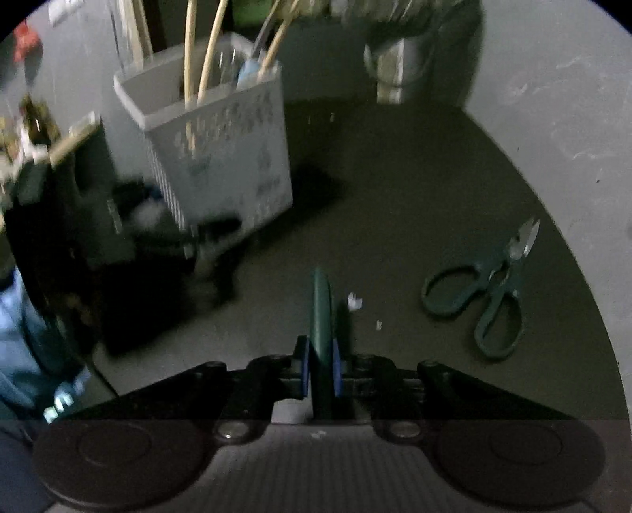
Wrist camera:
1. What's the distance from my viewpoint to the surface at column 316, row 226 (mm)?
267mm
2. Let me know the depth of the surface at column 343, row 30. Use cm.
77cm
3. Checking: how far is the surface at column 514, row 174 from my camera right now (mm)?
321mm
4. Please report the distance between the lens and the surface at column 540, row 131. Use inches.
10in
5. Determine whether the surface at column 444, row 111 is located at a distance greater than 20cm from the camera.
yes
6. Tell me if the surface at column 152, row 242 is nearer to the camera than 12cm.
no
